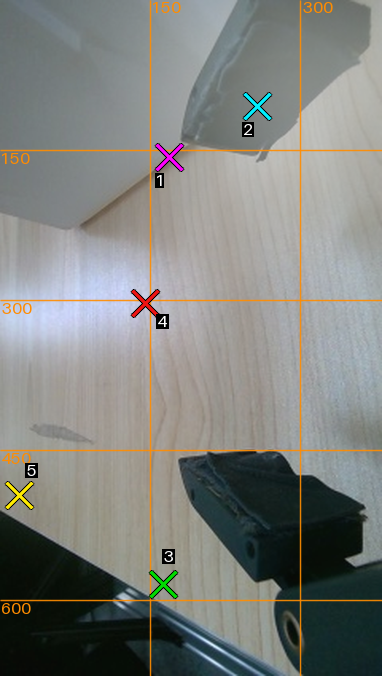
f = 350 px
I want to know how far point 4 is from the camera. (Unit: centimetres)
18.6 centimeters.

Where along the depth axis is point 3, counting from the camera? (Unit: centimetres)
16.1 centimeters.

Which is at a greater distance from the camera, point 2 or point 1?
Point 1.

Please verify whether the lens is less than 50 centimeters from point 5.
Yes.

